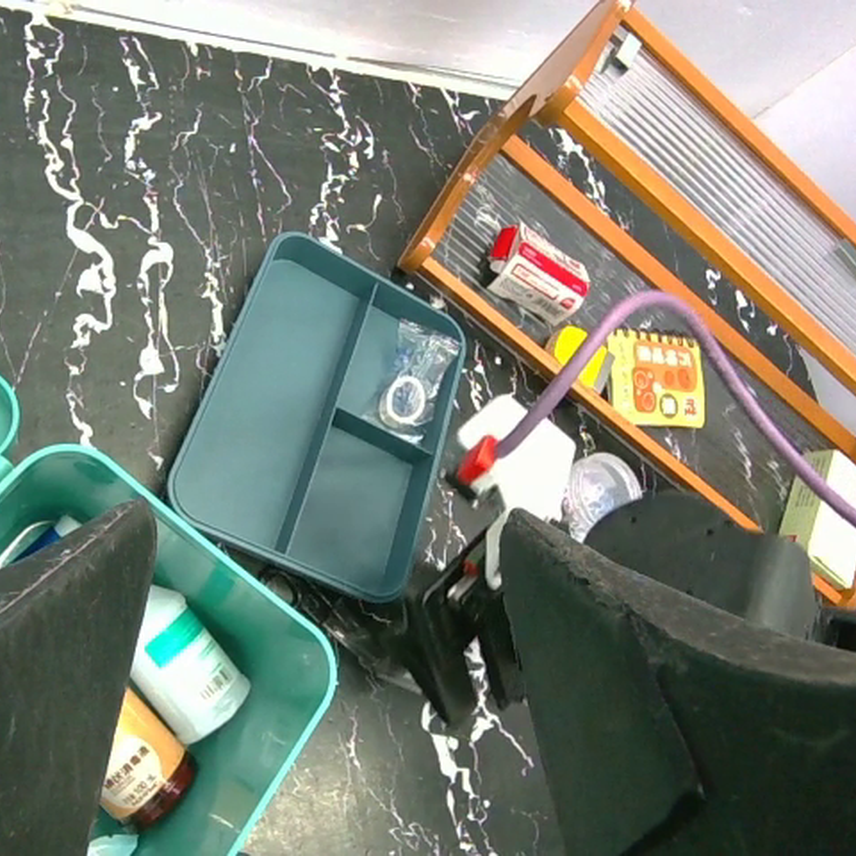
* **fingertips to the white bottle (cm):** 22.6
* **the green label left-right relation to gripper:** left
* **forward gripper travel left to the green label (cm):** 5.9
